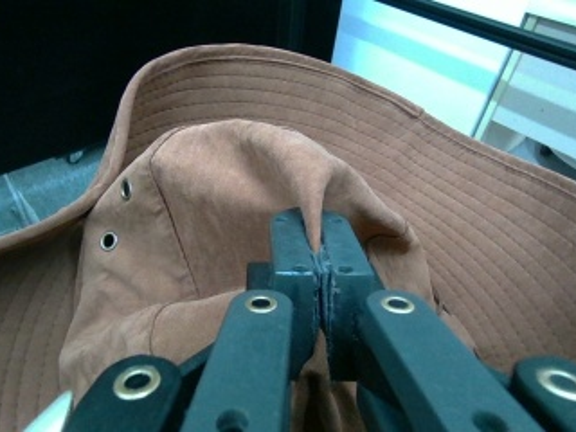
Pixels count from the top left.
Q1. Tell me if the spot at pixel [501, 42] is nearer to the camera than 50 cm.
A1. no

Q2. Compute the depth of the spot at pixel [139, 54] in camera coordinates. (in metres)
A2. Close to 1.368 m.

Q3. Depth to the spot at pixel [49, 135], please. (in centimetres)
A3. It's roughly 136.8 cm from the lens.

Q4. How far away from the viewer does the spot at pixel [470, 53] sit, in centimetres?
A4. Its depth is about 134.1 cm.

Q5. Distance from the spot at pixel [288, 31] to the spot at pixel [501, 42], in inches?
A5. Roughly 29.2 in in a straight line.

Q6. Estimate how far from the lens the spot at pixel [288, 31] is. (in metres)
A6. 1.488 m, roughly.

